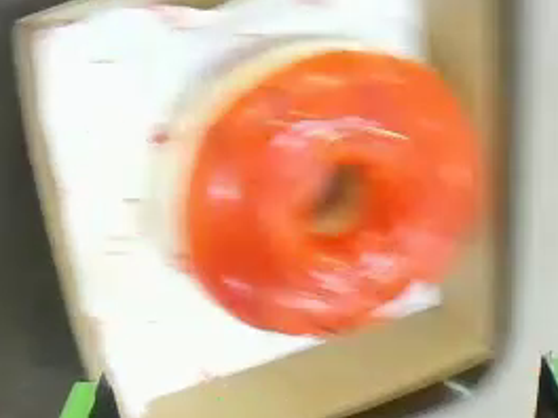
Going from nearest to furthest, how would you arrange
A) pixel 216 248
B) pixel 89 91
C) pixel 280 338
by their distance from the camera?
pixel 89 91, pixel 216 248, pixel 280 338

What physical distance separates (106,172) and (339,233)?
7.1 cm

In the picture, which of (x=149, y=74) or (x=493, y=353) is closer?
(x=149, y=74)

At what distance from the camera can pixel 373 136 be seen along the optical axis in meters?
0.217

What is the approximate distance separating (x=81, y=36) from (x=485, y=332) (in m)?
0.167

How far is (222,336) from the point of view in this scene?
25.0cm

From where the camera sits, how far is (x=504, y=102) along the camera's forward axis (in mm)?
243

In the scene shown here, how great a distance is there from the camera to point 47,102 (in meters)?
0.191

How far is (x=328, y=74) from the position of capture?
20.9 cm

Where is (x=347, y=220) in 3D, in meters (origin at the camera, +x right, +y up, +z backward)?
(0.020, -0.004, -0.228)

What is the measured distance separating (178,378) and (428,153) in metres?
0.107

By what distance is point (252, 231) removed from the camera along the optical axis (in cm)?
21.8

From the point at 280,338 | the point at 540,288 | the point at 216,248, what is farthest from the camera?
the point at 540,288

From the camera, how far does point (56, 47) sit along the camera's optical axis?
188 millimetres

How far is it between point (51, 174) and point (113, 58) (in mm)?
35

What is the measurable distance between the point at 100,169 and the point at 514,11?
0.455 feet

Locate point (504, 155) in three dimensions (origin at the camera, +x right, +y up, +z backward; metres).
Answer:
(0.075, 0.018, -0.248)

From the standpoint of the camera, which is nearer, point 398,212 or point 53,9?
point 53,9

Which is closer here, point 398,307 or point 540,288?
point 398,307

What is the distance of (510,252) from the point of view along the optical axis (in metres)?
0.263

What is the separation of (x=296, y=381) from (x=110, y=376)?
0.210 feet

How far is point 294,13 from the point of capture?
212 millimetres

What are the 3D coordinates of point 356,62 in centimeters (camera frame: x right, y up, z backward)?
(2.1, 4.1, -21.0)
